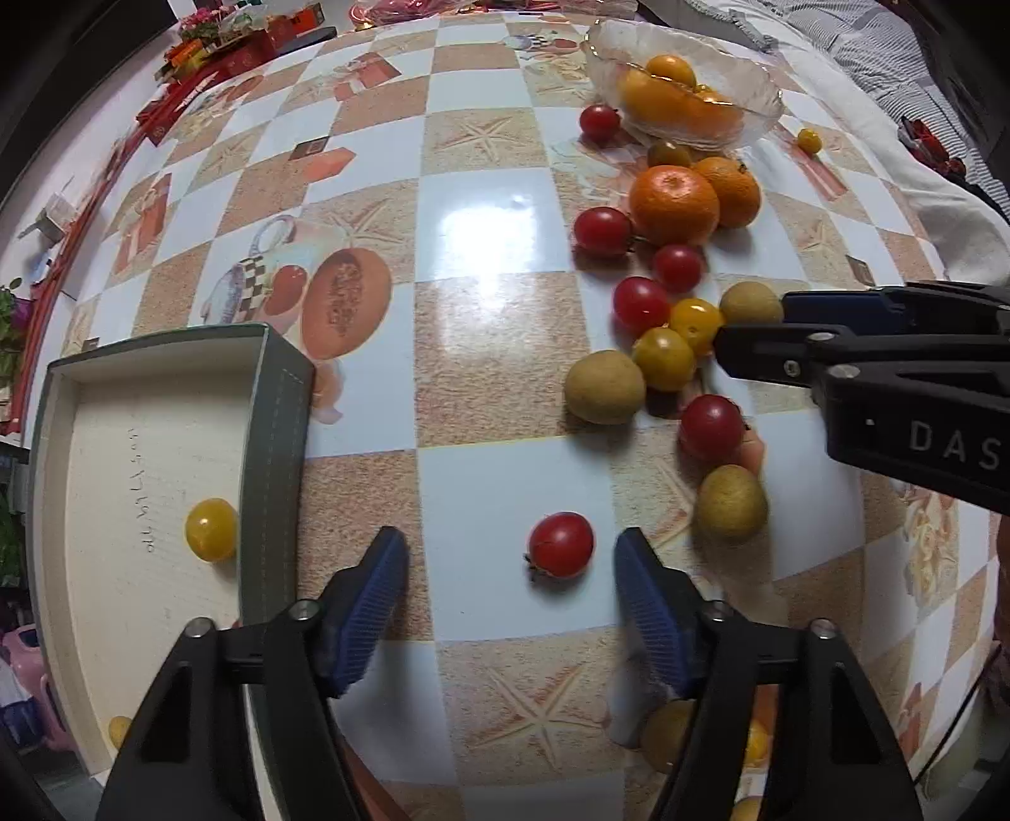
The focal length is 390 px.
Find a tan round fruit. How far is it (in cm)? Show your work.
Location: (605, 386)
Endpoints: (564, 387), (645, 387)
Span in the image = 645 - 564 = 81 px
Real span ≈ 2.5 cm
Distance from the camera = focal length · real span / span in the image = 390 · 2.5 / 81 = 12.0 cm
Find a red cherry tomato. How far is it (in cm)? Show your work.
Location: (562, 540)
Endpoints: (553, 576), (569, 512)
Span in the image = √((569 - 553)² + (576 - 512)²) = 66 px
Real span ≈ 1.9 cm
Distance from the camera = focal length · real span / span in the image = 390 · 1.9 / 66 = 11.2 cm
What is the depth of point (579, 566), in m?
0.109
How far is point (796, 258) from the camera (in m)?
0.149
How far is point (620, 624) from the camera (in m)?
0.116
